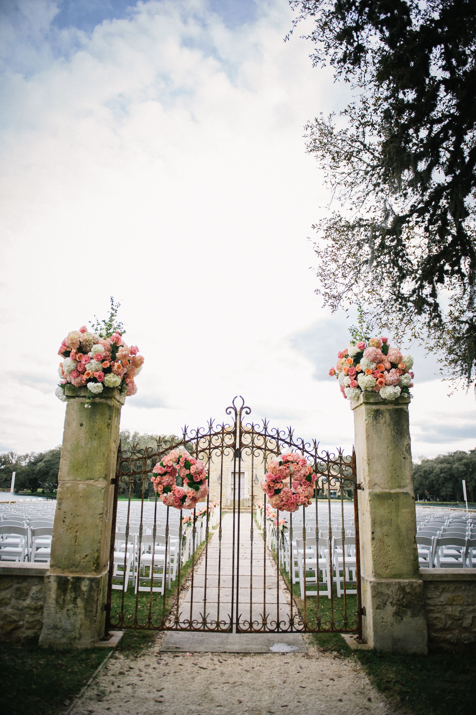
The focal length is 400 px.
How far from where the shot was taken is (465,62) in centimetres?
525

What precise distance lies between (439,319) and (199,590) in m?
5.75

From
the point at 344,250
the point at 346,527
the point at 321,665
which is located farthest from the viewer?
the point at 346,527

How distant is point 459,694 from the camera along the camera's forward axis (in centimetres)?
316

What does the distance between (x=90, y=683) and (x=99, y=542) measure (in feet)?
3.68

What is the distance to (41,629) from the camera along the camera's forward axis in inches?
155

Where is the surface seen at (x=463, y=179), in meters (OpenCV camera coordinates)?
(3.20, -2.53, 5.67)

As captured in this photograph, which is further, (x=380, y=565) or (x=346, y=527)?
(x=346, y=527)

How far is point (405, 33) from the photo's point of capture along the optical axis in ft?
17.3

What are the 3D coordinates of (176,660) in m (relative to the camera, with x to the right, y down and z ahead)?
(-0.58, 2.88, 3.79)

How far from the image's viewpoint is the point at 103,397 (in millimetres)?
4336

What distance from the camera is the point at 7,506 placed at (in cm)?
1625

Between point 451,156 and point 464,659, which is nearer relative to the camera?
point 464,659

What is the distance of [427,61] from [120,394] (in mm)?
5832

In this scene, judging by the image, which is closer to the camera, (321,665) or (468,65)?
(321,665)

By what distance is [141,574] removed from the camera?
7203 mm

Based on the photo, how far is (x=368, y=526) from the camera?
13.5 feet

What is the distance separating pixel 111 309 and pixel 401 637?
4.63 metres

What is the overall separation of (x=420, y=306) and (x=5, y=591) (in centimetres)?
640

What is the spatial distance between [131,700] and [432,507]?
114 feet

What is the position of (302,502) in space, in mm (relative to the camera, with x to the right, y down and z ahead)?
(702, 1589, 4363)

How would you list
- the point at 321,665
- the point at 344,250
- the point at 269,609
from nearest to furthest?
the point at 321,665
the point at 269,609
the point at 344,250

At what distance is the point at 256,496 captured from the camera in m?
22.0
